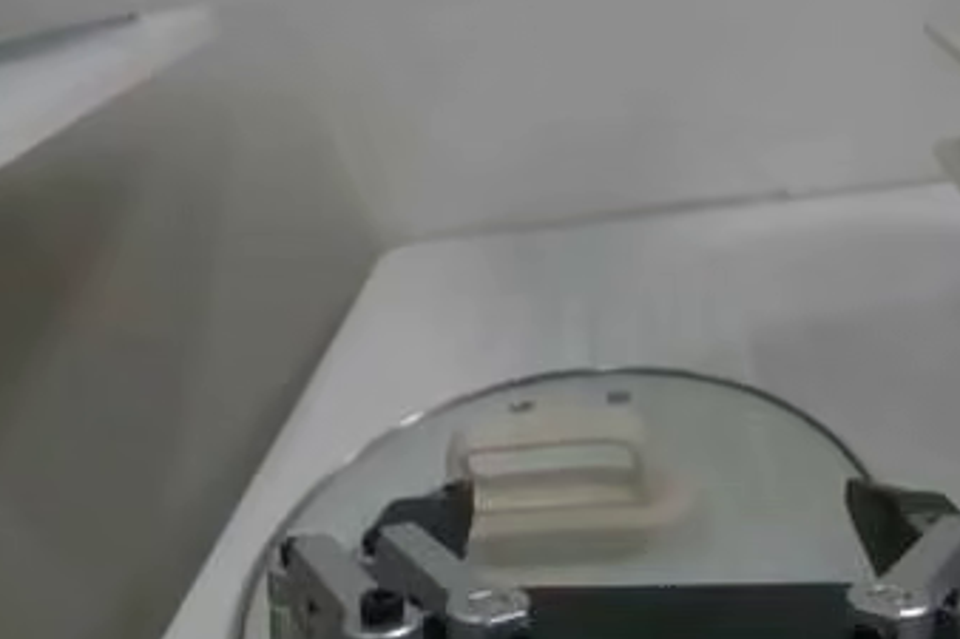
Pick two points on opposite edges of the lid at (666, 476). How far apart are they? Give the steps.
Real size ≈ 27.3 cm
Edges: (318, 483), (863, 473)
Size in the image = √((863 − 318)² + (483 − 473)²) = 545 px
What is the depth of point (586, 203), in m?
0.742
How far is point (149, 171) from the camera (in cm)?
72.6
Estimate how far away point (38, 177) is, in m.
0.726
